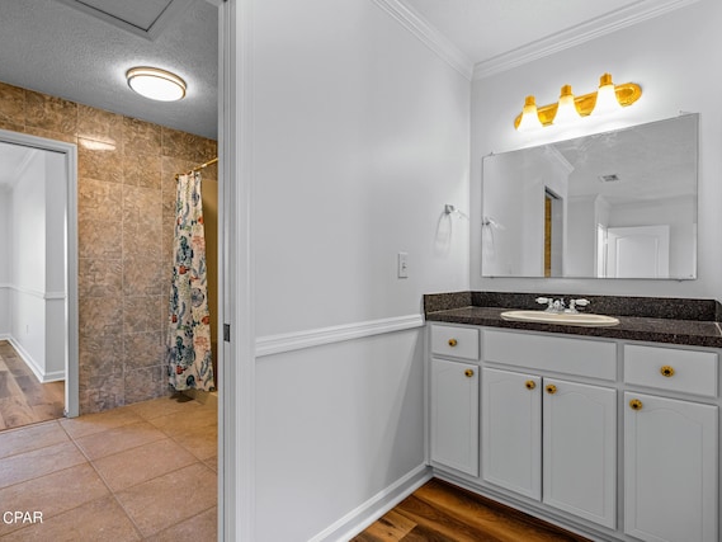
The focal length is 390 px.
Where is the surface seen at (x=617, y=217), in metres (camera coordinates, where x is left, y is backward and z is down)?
(-1.33, -2.02, -0.28)

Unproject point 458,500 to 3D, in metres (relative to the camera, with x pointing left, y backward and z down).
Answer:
(-0.47, -1.89, 1.12)

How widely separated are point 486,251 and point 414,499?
4.74 ft

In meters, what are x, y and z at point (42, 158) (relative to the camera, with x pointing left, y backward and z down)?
(3.29, -3.98, -1.17)

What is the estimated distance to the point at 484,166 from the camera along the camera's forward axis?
2.45 meters

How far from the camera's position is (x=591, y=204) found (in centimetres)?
210

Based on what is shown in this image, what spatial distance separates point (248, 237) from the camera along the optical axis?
50.0 inches

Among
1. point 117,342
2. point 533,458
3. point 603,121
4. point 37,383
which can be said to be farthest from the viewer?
point 37,383

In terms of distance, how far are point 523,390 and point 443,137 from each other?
1.43 meters

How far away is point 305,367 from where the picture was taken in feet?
4.82

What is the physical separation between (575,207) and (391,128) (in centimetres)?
112

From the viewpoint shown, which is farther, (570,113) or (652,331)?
(570,113)

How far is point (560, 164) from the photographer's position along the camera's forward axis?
218 cm

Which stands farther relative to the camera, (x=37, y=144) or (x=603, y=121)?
(x=37, y=144)

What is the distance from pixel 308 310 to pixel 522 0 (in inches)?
69.9

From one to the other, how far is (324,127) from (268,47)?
1.10 ft

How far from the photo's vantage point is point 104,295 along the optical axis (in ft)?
10.0

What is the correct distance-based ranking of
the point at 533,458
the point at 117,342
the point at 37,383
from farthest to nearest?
1. the point at 37,383
2. the point at 117,342
3. the point at 533,458

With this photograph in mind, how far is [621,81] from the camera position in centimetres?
200

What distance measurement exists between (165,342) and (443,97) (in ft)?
9.76

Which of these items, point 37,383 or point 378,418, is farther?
point 37,383

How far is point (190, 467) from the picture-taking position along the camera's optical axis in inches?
87.3

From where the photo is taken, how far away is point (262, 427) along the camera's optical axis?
51.9 inches
